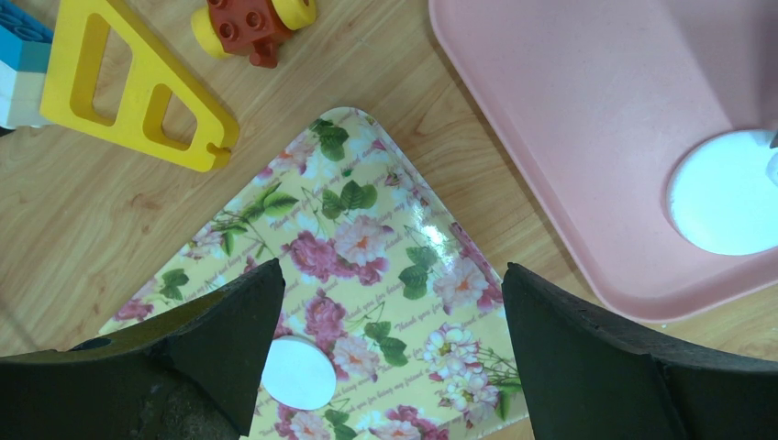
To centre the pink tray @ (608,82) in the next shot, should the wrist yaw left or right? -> Right.
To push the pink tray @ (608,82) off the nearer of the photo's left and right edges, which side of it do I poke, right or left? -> Left.
